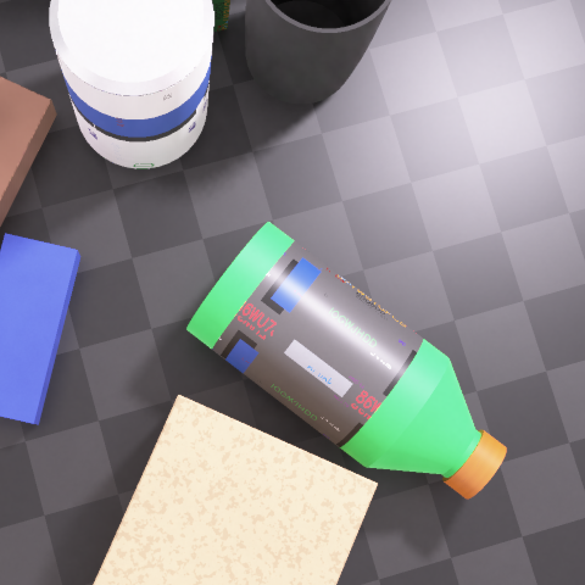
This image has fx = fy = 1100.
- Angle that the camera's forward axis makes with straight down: 10°
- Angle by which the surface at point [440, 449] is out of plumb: 52°
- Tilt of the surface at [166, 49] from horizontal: 0°
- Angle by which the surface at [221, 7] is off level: 90°
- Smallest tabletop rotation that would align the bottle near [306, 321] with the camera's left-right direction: 37°
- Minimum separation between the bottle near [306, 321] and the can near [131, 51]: 5.7 centimetres
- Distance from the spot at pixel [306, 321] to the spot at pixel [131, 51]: 13.8 centimetres
